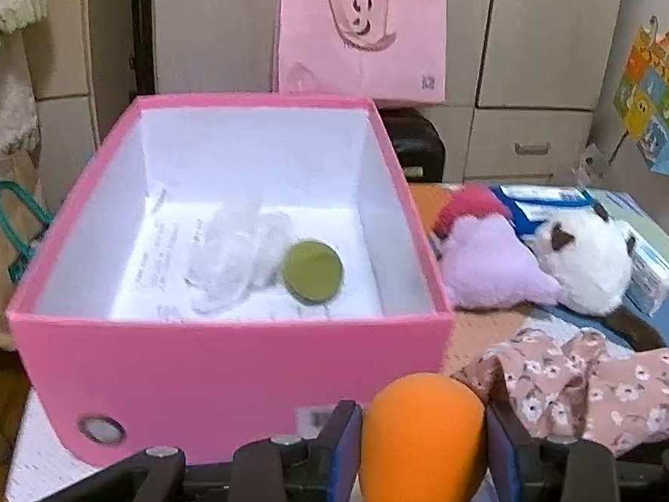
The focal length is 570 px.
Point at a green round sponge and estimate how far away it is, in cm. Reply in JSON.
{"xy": [310, 270], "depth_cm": 40.3}
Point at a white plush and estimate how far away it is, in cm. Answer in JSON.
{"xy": [595, 268], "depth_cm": 41.6}
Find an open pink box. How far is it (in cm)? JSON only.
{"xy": [229, 361], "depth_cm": 23.5}
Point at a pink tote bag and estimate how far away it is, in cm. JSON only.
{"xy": [362, 33], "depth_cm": 98.1}
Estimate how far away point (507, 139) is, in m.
1.361
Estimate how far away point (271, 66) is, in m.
1.070
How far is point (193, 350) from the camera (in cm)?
22.7
